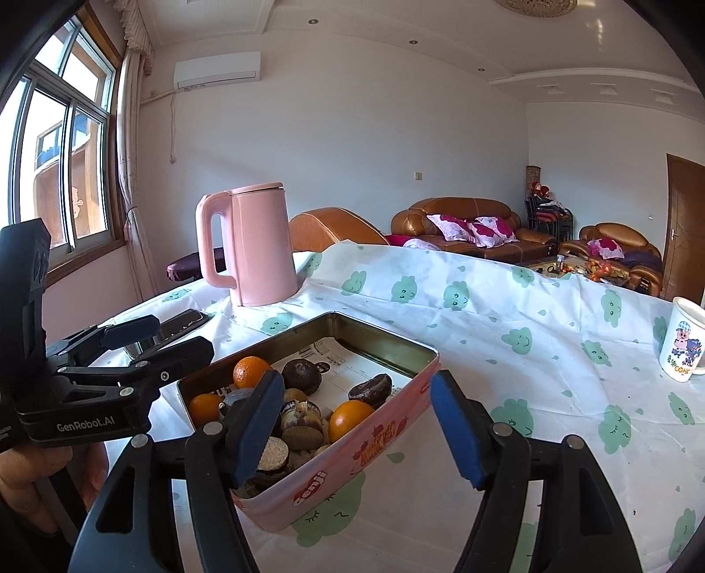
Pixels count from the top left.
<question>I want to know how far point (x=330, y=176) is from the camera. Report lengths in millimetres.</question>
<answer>Approximately 2400 mm.</answer>
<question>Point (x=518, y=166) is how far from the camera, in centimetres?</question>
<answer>It's 343.9 cm away.</answer>
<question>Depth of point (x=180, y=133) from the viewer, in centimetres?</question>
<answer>Estimated at 164.4 cm.</answer>
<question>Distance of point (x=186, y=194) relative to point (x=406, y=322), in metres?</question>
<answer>2.355 m</answer>
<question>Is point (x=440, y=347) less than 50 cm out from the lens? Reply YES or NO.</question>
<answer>YES</answer>
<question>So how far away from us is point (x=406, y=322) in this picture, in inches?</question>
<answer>Looks like 15.2 in.</answer>
